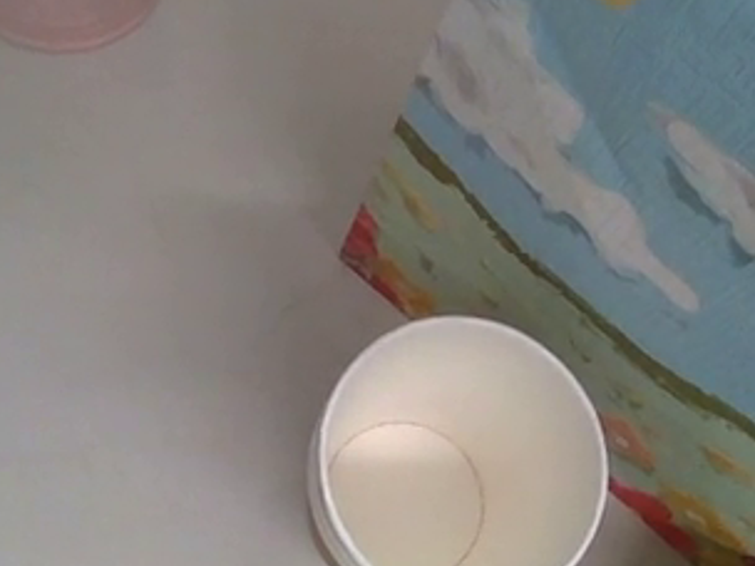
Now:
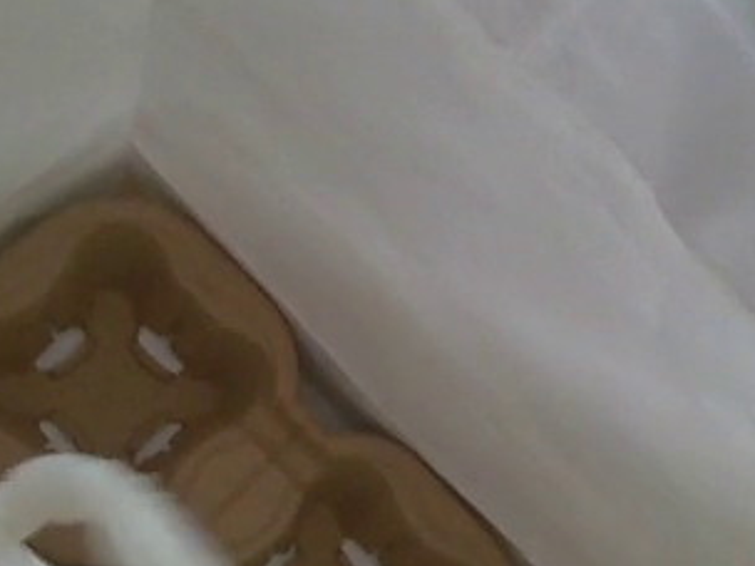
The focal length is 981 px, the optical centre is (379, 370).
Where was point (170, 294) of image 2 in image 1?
hidden
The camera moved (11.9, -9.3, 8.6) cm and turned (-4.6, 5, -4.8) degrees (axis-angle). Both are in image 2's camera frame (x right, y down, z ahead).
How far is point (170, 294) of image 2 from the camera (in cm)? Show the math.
In image 1: hidden, so can't triangulate
Estimated depth ≈ 34.1 cm
